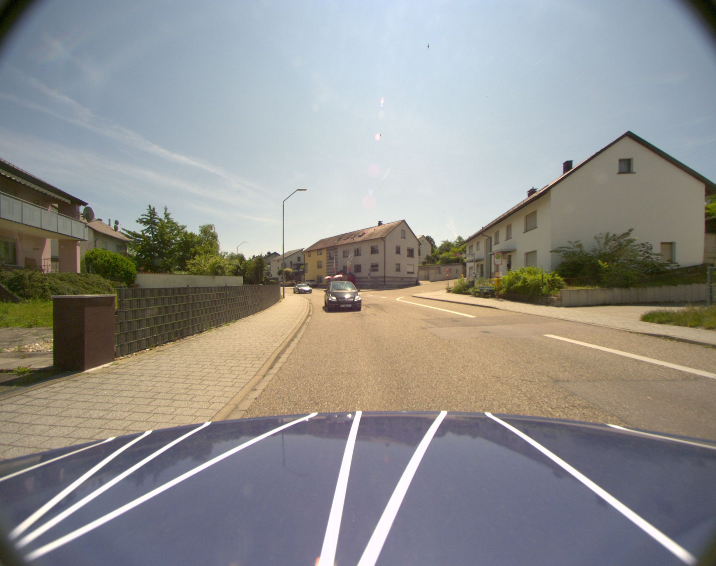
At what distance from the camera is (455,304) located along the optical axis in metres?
15.4

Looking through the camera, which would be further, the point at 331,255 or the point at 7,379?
the point at 331,255

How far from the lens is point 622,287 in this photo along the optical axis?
1238 centimetres

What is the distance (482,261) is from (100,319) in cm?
3016

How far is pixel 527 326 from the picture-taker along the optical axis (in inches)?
323

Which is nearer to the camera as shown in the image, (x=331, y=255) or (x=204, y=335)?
(x=204, y=335)

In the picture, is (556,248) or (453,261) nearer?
(556,248)

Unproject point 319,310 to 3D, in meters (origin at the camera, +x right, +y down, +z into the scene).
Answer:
(-2.31, 1.42, 14.54)

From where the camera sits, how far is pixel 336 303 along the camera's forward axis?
511 inches

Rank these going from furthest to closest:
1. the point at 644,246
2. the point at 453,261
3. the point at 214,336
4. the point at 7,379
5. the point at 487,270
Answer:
the point at 453,261, the point at 487,270, the point at 644,246, the point at 214,336, the point at 7,379

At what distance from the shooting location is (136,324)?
16.0ft

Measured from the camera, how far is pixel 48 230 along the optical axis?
14.0 meters

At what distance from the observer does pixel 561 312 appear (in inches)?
414

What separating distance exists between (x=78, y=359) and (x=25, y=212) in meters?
16.0

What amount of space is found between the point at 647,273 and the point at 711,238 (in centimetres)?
465

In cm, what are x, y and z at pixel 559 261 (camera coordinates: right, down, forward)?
(1216, -147, 1529)

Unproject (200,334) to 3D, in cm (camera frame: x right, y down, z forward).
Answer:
(-435, 132, 687)

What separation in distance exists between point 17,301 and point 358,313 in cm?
1511

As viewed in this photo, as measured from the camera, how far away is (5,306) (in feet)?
33.4

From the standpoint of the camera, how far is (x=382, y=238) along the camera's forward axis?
3823 centimetres

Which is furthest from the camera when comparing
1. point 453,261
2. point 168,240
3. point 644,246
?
point 453,261

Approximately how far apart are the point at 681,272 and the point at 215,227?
5214 cm

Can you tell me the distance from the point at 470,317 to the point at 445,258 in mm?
52501
